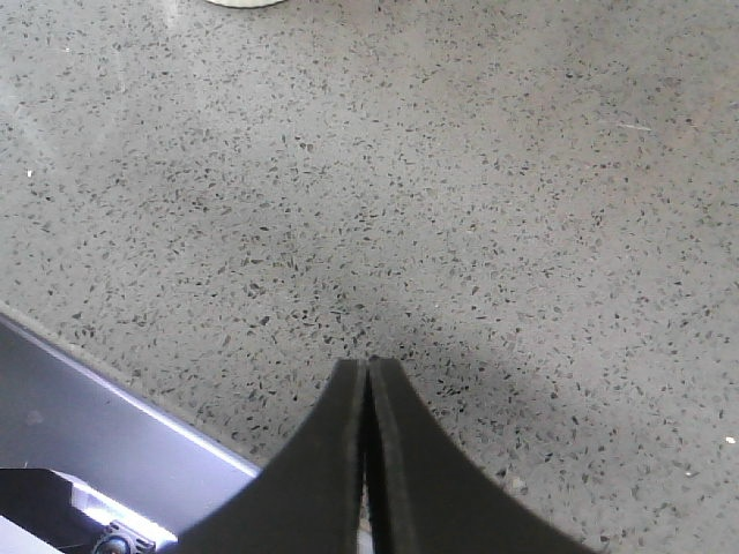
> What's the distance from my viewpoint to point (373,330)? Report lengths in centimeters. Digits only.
21.0
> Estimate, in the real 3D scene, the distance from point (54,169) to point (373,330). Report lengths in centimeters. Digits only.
14.2
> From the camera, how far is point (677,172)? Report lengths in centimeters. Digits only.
25.5
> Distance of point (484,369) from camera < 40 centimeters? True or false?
True.
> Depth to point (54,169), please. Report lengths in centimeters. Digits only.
22.8
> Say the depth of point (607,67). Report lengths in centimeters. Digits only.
27.9
